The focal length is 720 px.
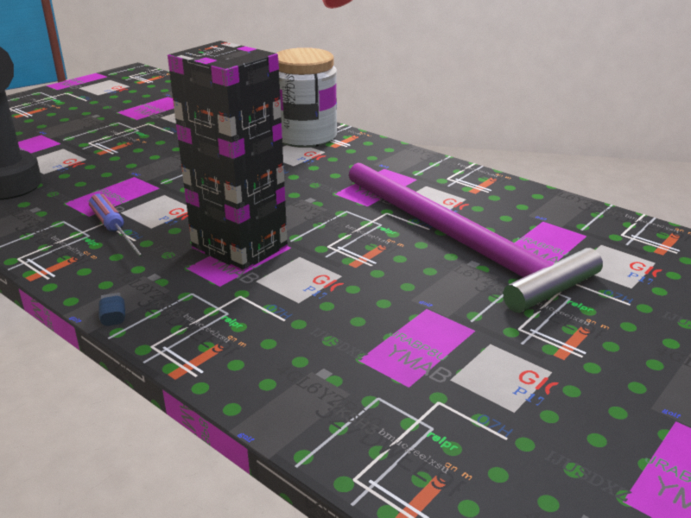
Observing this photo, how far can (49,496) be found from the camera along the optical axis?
164.3 cm

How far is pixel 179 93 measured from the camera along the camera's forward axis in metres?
0.662

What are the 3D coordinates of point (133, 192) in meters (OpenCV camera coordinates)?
(-0.255, -0.079, 0.868)

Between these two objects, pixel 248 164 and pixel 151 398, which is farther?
pixel 248 164

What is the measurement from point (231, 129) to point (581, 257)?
0.347 m

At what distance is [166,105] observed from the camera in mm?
1141

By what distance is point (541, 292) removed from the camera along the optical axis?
2.124 ft

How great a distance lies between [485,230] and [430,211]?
0.073 metres

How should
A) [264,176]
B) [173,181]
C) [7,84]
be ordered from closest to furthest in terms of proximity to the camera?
1. [264,176]
2. [7,84]
3. [173,181]

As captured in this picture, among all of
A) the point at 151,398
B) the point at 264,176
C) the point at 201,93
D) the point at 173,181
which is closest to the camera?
the point at 151,398

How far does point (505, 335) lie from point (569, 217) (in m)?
0.246

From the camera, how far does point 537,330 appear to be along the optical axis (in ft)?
2.066

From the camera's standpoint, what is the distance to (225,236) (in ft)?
2.322

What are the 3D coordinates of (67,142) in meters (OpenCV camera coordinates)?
(-0.388, -0.164, 1.010)

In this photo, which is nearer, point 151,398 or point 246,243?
point 151,398

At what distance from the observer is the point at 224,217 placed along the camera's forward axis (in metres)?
0.695

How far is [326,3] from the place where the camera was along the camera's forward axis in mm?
1085

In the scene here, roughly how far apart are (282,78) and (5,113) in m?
0.336

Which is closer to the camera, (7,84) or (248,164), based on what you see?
(248,164)

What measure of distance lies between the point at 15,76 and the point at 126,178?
1.823 metres

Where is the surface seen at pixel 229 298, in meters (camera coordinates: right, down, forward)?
(-0.108, 0.037, 0.673)

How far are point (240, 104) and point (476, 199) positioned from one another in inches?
13.12

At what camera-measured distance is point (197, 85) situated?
64.1cm
